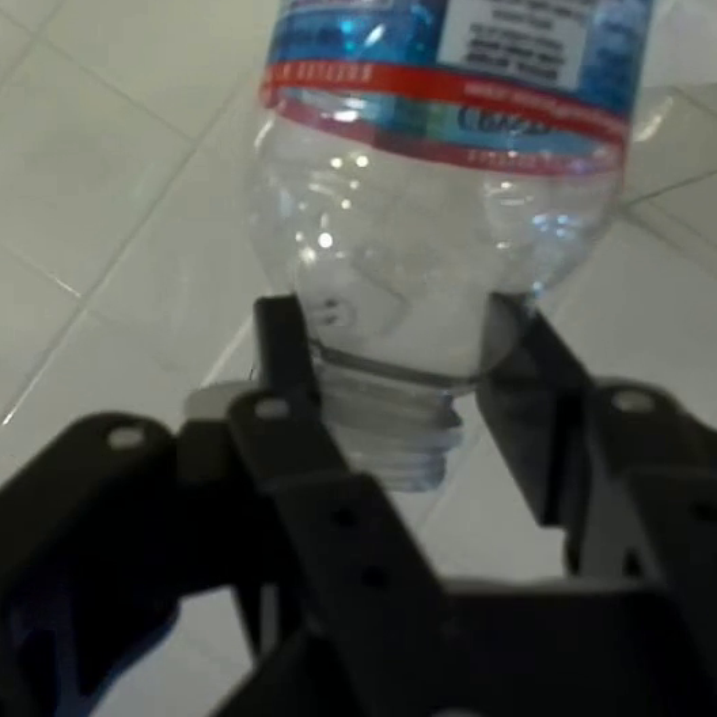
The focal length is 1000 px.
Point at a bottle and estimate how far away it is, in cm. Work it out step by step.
Pixel: (454, 63)
Edge pixels: (268, 56), (627, 130)
Span in the image = sqrt((627 - 268)^2 + (130 - 56)^2) = 367 px
Physical span: about 5.4 cm
Distance from the camera = focal length * physical span / span in the image = 1000 * 5.4 / 367 = 14.7 cm
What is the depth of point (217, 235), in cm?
55.5
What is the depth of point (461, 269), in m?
0.144
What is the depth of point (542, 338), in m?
0.147
